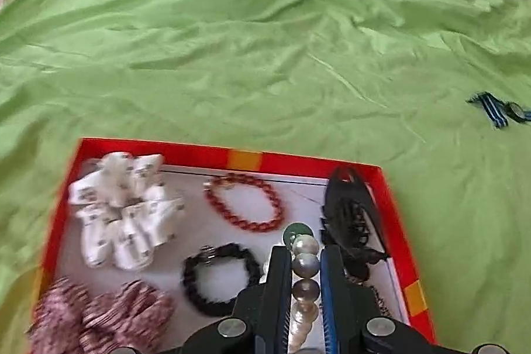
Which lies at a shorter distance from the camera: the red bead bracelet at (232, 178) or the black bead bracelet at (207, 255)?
black bead bracelet

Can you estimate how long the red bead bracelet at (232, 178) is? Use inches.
2.7

